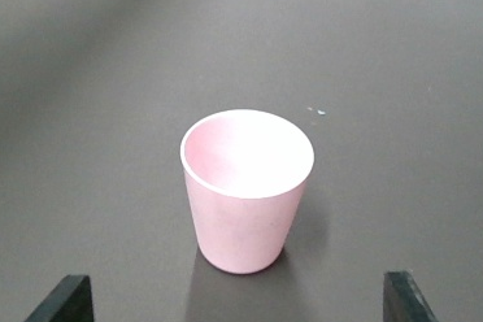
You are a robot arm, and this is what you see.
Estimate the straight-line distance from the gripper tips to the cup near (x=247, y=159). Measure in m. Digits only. 0.169
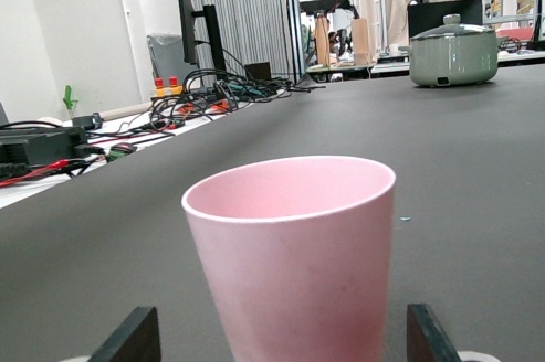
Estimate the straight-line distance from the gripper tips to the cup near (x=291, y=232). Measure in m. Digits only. 0.062
